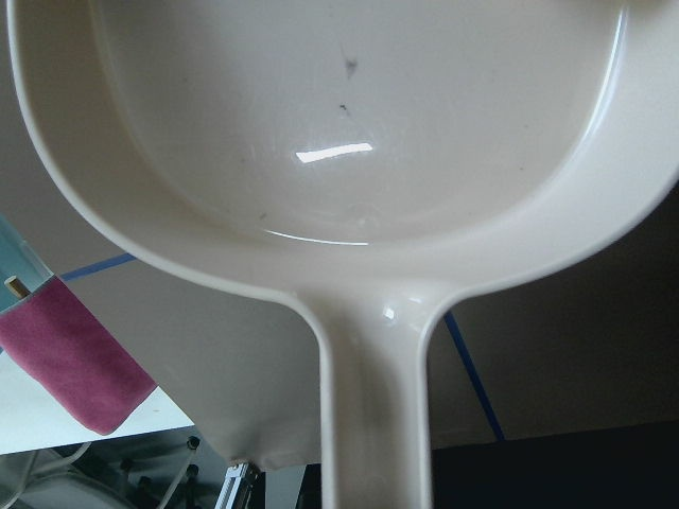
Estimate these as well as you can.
| point x=357, y=132 depth (from camera) | 18.6 cm |
| point x=676, y=119 depth (from camera) | 15.0 cm |
| point x=241, y=16 depth (from camera) | 18.2 cm |
| point x=495, y=121 depth (from camera) | 18.3 cm |
| point x=52, y=232 depth (from camera) | 53.0 cm |
| point x=145, y=321 depth (from camera) | 59.1 cm |
